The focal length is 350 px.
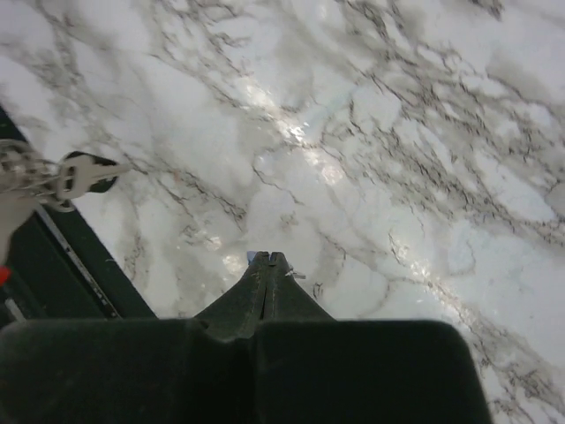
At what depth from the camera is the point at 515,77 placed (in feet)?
0.887

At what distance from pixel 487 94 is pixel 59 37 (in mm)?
386

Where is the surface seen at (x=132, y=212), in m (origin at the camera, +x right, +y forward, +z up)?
(-0.135, 0.307, 0.001)

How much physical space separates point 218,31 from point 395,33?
153 millimetres

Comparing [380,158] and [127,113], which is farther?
[127,113]

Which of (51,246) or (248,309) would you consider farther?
(51,246)

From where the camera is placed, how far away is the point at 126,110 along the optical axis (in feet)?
1.026

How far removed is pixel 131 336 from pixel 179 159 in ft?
0.942

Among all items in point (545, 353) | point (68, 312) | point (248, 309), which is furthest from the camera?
point (68, 312)

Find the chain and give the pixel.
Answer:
[48,177]

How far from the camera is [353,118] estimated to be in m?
0.285

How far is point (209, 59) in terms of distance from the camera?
305 mm

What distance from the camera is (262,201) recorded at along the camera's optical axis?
292 mm

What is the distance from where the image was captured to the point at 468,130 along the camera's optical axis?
27.3cm

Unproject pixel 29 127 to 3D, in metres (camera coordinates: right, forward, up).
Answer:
(-0.243, 0.326, 0.082)

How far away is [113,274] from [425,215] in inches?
10.73

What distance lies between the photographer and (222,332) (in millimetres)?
68

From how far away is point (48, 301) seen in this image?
313mm
